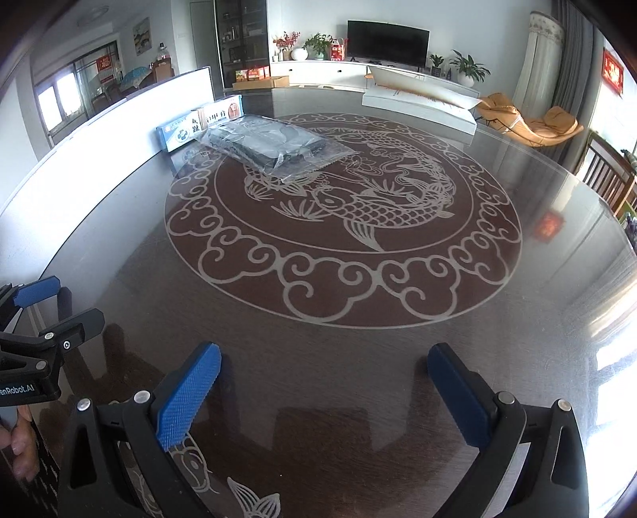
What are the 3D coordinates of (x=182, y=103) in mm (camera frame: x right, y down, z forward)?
(-218, -266, 266)

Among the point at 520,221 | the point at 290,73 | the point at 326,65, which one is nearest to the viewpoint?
the point at 520,221

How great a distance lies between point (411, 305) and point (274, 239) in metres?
0.096

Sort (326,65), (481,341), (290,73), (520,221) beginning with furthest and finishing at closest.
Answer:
(290,73), (326,65), (520,221), (481,341)

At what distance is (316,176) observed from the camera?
207mm

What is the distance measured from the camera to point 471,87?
1.681 metres

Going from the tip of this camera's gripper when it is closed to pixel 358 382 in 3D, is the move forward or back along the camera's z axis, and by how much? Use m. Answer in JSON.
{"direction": "back", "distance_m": 0.021}

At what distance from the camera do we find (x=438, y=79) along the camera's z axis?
1747 mm

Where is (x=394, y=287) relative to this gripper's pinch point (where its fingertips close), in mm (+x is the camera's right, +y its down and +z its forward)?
(41, -29, 10)

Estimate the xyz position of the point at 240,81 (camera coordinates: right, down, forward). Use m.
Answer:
(-1.013, -2.370, 2.217)

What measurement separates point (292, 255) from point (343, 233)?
3.8 centimetres

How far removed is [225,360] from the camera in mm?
113

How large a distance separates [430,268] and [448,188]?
110 millimetres

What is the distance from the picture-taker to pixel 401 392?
0.104m

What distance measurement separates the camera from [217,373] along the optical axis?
0.345ft

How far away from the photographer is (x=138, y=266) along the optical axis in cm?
14.8

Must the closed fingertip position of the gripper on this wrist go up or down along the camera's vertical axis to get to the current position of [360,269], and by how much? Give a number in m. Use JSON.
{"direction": "up", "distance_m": 0.039}

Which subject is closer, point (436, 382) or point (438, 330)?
point (436, 382)

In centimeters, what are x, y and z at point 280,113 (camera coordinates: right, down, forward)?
(-6.7, -25.6, 32.9)

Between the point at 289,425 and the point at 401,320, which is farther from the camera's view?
the point at 401,320

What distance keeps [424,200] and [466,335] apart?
12.0 centimetres

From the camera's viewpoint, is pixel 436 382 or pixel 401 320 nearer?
pixel 436 382

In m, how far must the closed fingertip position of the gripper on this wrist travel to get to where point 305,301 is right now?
0.024

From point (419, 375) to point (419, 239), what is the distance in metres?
0.095

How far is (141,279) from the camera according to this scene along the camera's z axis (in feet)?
0.464

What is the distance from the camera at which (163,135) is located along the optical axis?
23.5 centimetres

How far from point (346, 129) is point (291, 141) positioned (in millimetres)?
99
